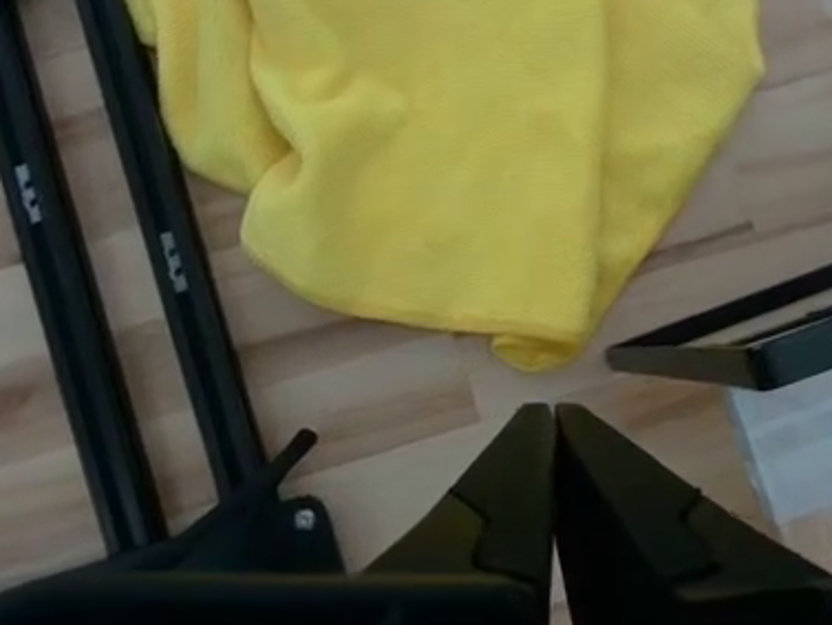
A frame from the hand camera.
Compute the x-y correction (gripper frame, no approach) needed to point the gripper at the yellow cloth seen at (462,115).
Left: 2.4 centimeters, then up: 3.1 centimeters.

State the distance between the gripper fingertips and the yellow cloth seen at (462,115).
26.0 centimeters.

